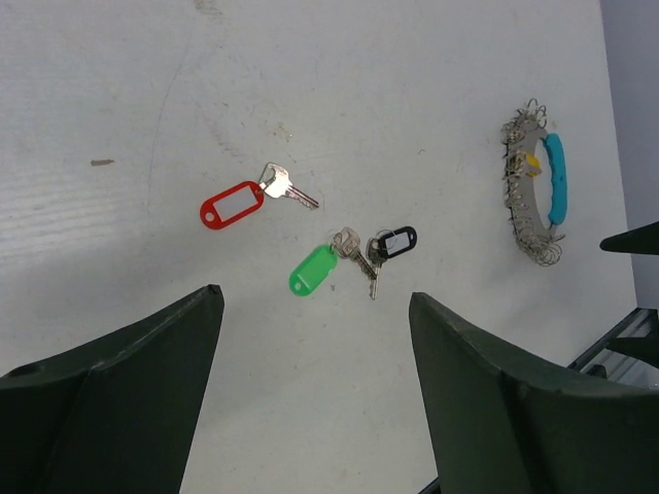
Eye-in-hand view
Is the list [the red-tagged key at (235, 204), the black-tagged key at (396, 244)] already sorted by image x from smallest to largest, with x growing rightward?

yes

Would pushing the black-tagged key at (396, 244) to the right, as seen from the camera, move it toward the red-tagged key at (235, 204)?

no

